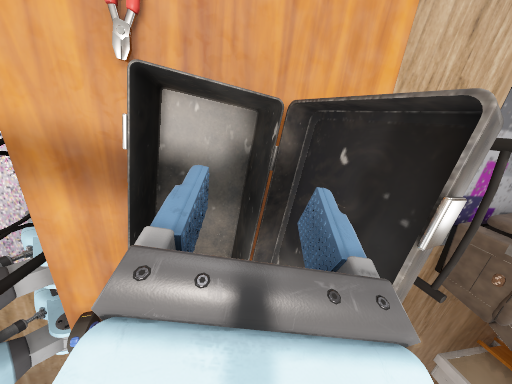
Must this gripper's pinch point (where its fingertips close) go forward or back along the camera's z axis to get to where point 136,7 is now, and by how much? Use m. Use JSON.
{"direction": "forward", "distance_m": 0.158}

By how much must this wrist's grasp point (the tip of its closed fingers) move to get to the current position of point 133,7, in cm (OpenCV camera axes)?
(-18.9, -28.6, 15.6)

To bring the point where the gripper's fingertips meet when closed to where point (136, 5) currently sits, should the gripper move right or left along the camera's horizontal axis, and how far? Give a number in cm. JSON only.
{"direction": "left", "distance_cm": 18.5}

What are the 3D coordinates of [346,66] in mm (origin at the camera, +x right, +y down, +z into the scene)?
(193, -268, 401)

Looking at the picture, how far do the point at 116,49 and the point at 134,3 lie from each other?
7.2cm

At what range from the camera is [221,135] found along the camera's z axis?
388mm

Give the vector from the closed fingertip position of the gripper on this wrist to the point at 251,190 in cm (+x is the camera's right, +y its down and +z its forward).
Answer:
(-1.1, -0.7, 25.5)

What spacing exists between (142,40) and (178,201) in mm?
375

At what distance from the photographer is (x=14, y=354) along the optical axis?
2.116 feet

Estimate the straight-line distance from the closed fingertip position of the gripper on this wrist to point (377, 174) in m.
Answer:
0.164

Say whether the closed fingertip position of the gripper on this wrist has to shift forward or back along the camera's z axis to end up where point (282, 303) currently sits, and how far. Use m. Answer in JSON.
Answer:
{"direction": "back", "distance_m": 0.074}

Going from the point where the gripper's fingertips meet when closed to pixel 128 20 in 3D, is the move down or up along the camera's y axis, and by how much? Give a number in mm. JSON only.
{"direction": "up", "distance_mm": 271}

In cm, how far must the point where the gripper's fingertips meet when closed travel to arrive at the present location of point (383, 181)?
16.2

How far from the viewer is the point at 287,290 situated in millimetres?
61

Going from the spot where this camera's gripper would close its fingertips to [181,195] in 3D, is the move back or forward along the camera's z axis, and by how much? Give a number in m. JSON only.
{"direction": "back", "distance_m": 0.040}

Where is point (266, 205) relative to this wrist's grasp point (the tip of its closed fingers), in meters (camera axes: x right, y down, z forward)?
(0.016, 0.019, 0.193)

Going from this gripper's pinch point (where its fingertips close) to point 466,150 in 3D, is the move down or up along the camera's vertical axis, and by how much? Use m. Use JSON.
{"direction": "up", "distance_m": 0.031}

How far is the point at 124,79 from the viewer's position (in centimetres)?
32.6

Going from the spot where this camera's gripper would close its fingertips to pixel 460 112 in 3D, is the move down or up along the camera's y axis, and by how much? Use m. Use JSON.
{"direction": "up", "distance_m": 0.071}
